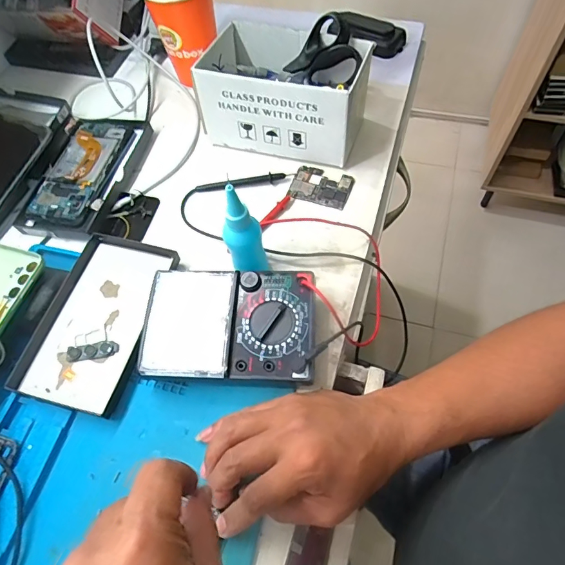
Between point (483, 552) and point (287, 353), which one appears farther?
point (287, 353)

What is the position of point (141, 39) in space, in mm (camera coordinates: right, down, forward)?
(-220, -379, 659)

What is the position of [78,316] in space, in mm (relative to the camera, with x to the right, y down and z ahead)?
(-201, 34, 415)

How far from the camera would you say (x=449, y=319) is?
1.176 m

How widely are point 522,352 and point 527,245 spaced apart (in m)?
1.096

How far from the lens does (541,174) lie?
1233mm

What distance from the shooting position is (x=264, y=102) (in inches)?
17.88

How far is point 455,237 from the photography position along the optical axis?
1.352 meters

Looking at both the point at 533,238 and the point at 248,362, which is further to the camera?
the point at 533,238

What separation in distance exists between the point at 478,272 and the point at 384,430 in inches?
44.82

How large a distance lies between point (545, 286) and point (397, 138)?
985 millimetres

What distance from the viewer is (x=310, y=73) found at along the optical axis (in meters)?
0.479

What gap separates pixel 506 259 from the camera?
1301 millimetres

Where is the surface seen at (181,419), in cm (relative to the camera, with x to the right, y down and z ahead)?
(-8.8, 12.0, 36.9)

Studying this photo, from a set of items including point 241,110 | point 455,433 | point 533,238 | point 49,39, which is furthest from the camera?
point 533,238

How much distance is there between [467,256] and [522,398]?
3.538 feet

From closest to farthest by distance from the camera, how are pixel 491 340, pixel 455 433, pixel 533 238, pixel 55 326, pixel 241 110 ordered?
pixel 455 433
pixel 491 340
pixel 55 326
pixel 241 110
pixel 533 238

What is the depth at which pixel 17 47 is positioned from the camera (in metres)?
0.655

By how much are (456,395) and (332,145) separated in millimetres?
289

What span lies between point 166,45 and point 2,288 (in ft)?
1.173

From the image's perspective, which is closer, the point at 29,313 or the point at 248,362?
the point at 248,362

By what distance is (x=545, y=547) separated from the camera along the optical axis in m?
0.220

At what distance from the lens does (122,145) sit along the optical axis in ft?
1.739
